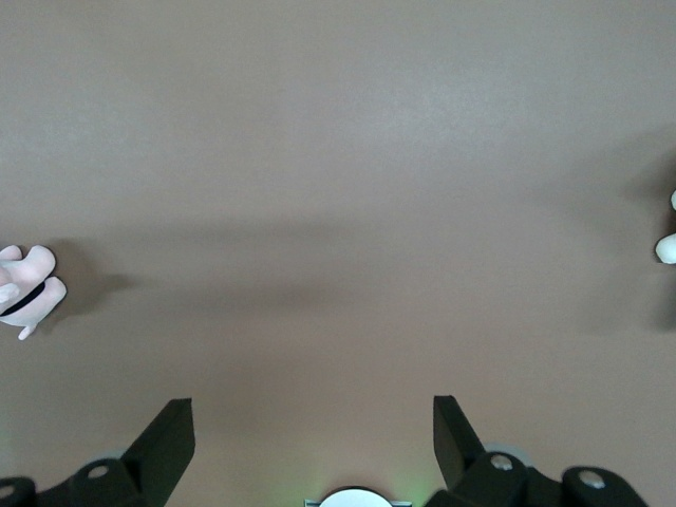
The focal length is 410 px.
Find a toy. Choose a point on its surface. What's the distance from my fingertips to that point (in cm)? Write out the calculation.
Where the fingertips would meet: at (313, 404), depth ~ 16.4 cm
Toy: at (29, 295), depth ~ 59.0 cm
Ahead = object depth - fingertip depth = 59.0 - 16.4 = 42.6 cm
Right of the fingertips ~ -44.3 cm
Down from the fingertips ~ -0.1 cm
Distance = sqrt(ahead**2 + right**2 + down**2) = sqrt(42.6**2 + (-44.3)**2 + (-0.1)**2) = 61.5 cm
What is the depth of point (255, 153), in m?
0.580
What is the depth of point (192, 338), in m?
0.649
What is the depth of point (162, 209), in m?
0.605
